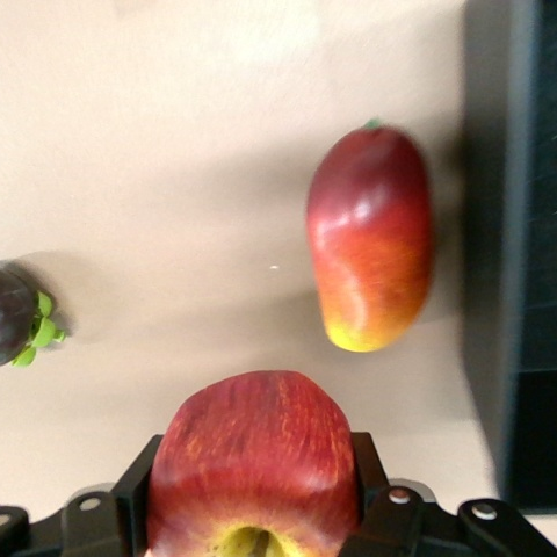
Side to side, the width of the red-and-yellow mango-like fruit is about 0.06 m.
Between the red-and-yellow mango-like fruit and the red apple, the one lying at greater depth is the red-and-yellow mango-like fruit.
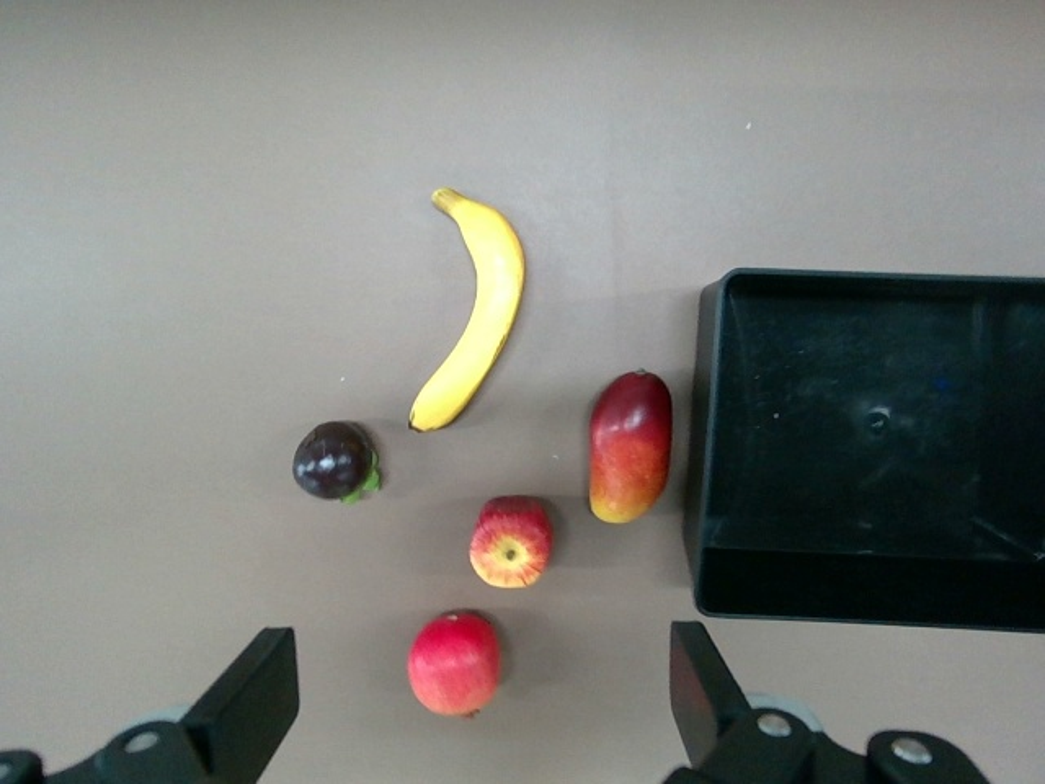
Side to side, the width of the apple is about 0.06 m.
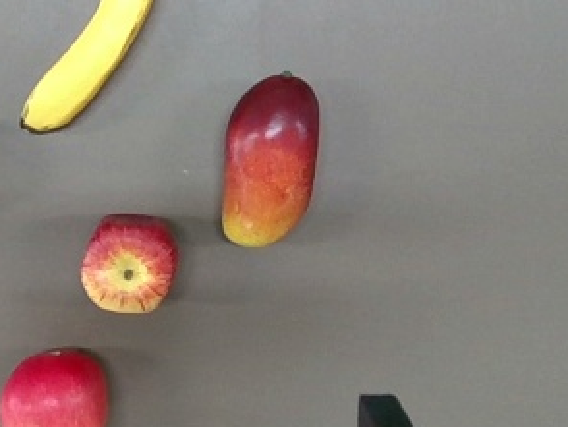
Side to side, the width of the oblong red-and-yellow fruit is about 0.06 m.
